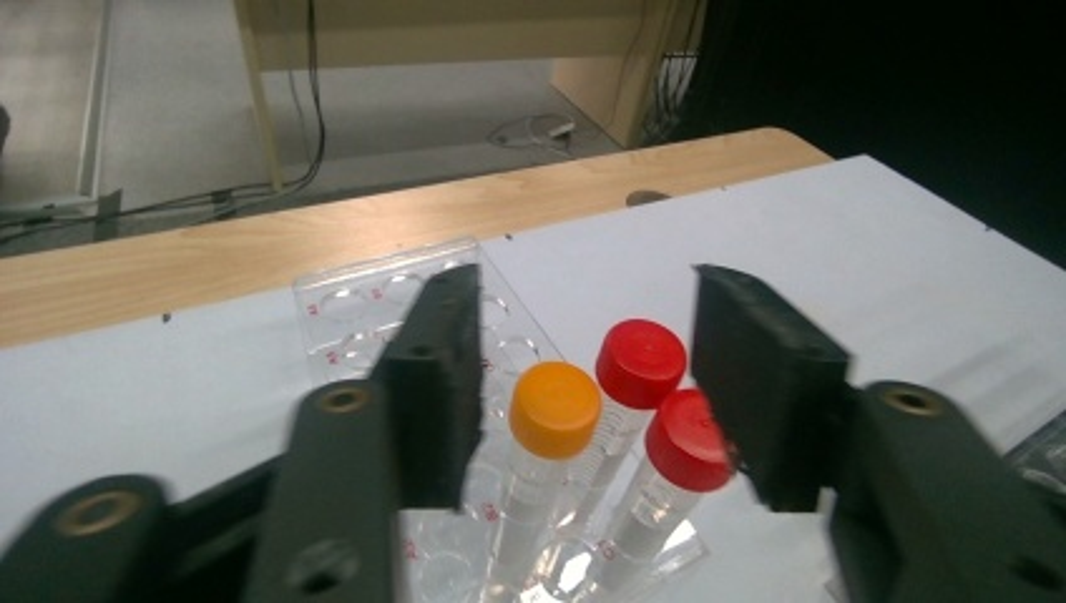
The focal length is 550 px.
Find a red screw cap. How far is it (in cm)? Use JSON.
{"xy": [642, 360], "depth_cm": 12.8}
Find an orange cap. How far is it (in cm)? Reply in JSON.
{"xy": [556, 393], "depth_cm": 12.5}
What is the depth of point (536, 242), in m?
0.362
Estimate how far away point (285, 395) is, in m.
0.255
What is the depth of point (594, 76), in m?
1.945
